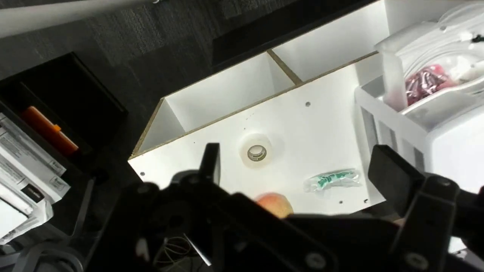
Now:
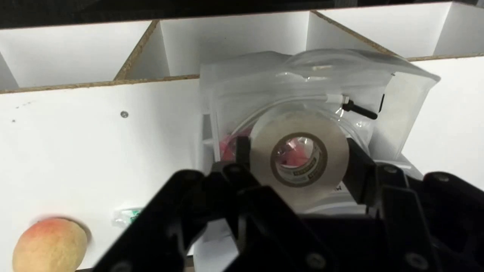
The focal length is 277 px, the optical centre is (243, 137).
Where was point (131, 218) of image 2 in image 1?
[318, 182]
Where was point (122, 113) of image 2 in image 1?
[306, 103]
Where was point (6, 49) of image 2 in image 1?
[177, 107]
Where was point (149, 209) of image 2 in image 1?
on the gripper
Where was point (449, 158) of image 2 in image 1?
out of view
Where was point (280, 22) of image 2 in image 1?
[363, 16]
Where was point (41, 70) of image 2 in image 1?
[199, 114]
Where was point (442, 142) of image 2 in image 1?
out of view
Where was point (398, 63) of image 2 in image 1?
out of view
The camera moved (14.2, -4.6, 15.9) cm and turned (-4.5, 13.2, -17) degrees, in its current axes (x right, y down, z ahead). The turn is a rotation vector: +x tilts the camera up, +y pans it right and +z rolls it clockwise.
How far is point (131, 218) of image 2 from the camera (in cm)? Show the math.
In image 1: (318, 182)
Lens distortion: small
Corrected for the turn = (318, 182) rotated by (4.5, -13.2, 17) degrees = (240, 169)
Disparity in x = 240 - 131 = 109 px
Pixels from centre = 240 - 243 = -3 px
Depth = (focal length * move right - pixels from centre * move ahead) / disparity = (277 * 14.2 - (-3) * 15.9) / 109 = (3933.4 - (-47.7)) / 109 = 3981.1 / 109 = 36.5 cm
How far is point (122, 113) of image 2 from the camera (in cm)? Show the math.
In image 1: (306, 103)
Lens distortion: small
Corrected for the turn = (306, 103) rotated by (4.5, -13.2, 17) degrees = (252, 93)
Disparity in x = 252 - 122 = 130 px
Pixels from centre = 252 - 243 = 9 px
Depth = (focal length * move right - pixels from centre * move ahead) / disparity = (277 * 14.2 - 9 * 15.9) / 130 = (3933.4 - 143.1) / 130 = 3790.3 / 130 = 29.2 cm
